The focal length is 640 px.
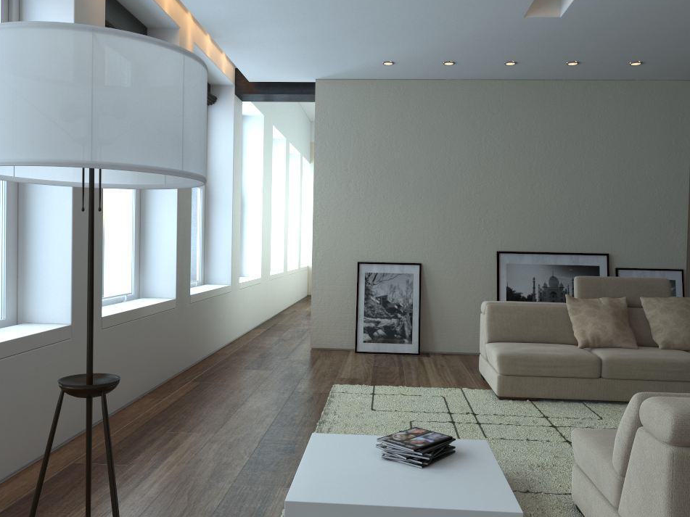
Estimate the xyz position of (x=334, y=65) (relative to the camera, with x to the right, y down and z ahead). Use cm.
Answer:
(-11, -197, 657)

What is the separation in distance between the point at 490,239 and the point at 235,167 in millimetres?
3059

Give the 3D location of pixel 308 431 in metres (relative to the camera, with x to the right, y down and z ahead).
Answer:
(-0.23, 1.08, 4.01)

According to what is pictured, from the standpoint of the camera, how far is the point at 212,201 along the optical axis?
7.51 m

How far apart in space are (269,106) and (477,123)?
375 centimetres

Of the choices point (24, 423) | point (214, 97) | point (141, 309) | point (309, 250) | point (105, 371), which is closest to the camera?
point (24, 423)

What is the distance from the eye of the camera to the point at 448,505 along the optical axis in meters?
2.45

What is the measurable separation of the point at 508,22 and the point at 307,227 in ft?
32.1

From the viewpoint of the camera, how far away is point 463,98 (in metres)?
7.01

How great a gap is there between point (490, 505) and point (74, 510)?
5.77ft

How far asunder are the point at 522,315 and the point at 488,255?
65.9 inches

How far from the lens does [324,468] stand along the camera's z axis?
111 inches

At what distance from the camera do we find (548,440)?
3862 mm

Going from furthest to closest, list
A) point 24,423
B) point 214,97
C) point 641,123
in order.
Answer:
point 214,97 > point 641,123 > point 24,423

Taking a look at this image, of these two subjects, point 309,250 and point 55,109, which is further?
point 309,250

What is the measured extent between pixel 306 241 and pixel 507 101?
8.24m

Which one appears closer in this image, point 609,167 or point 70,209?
point 70,209

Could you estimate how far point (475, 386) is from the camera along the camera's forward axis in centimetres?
541

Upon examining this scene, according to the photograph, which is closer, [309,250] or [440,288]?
[440,288]

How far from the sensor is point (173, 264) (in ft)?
18.2

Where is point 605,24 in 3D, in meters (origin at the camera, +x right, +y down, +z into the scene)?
(2.10, -1.89, 5.22)

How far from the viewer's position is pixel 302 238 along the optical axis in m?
14.7

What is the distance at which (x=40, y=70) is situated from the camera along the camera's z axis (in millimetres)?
1647
